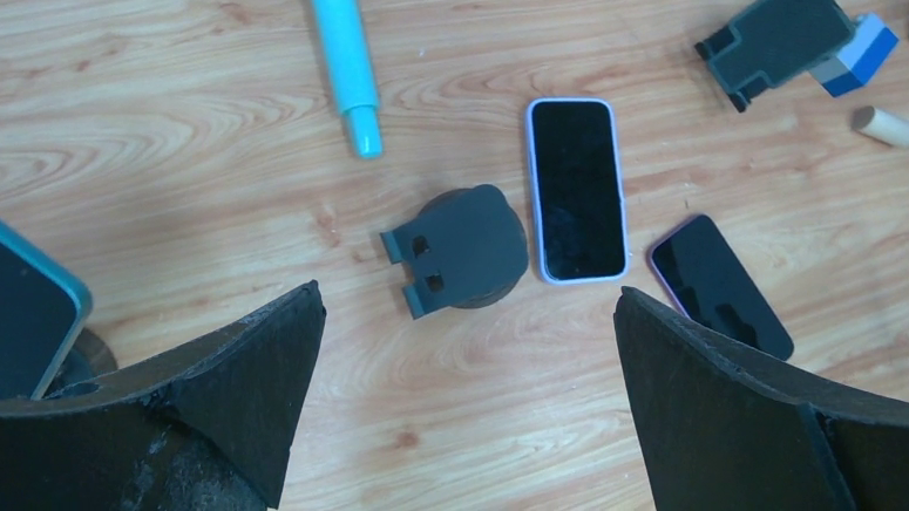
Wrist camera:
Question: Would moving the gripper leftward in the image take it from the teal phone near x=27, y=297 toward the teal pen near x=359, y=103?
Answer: no

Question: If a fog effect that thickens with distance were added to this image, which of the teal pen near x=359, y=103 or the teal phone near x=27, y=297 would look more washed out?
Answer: the teal pen

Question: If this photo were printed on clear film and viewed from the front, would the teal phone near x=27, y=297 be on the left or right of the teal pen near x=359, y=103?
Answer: left

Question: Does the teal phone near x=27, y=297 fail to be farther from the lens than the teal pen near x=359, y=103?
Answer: yes

